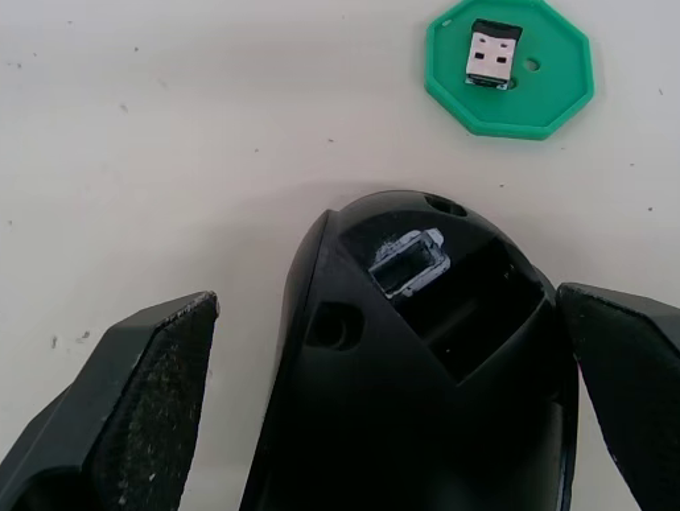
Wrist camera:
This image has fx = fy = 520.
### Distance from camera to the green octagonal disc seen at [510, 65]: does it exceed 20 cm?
No

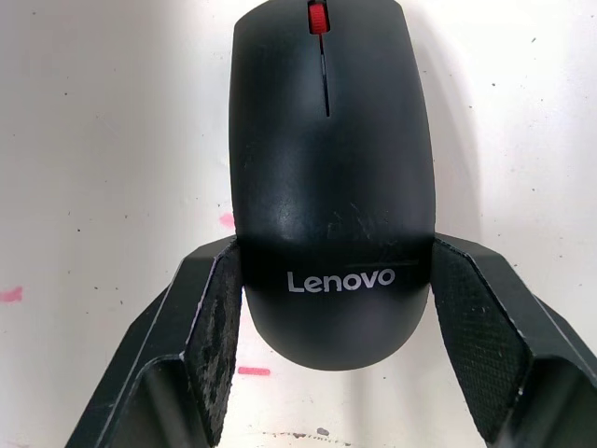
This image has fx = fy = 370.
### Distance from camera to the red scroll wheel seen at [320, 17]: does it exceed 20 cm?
No

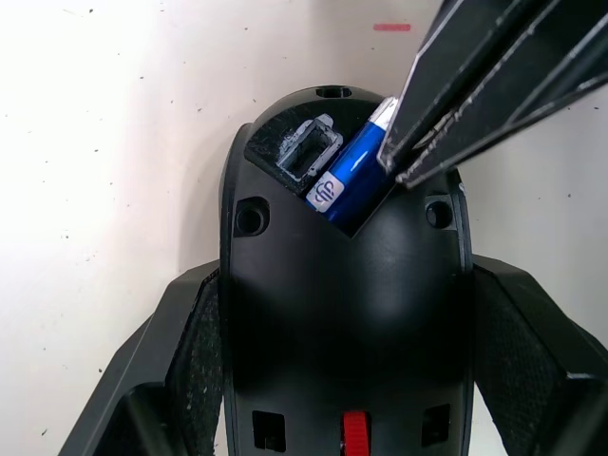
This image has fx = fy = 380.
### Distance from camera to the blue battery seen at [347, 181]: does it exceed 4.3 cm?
Yes

